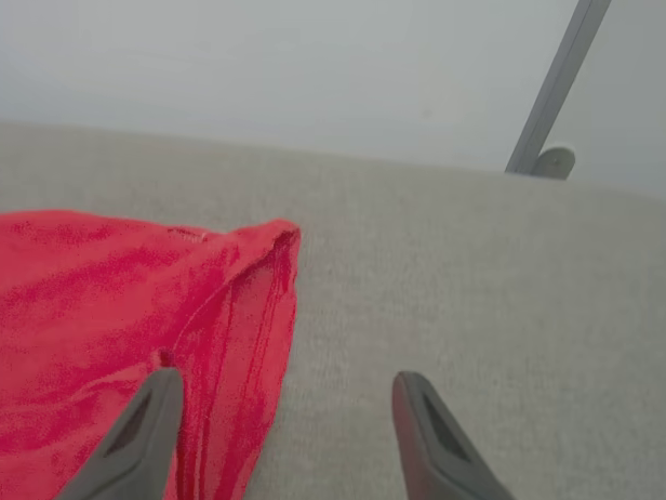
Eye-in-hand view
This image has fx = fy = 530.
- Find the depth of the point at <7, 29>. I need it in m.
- Somewhere near 0.506 m.
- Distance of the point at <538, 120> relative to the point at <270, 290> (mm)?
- It comes to 449 mm.
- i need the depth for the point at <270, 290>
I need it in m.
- Approximately 0.274 m.
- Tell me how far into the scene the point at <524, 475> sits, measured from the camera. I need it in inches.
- Approximately 9.2 in.
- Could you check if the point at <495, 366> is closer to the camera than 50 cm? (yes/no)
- yes
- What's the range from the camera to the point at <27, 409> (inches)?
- It's 8.0 in away.
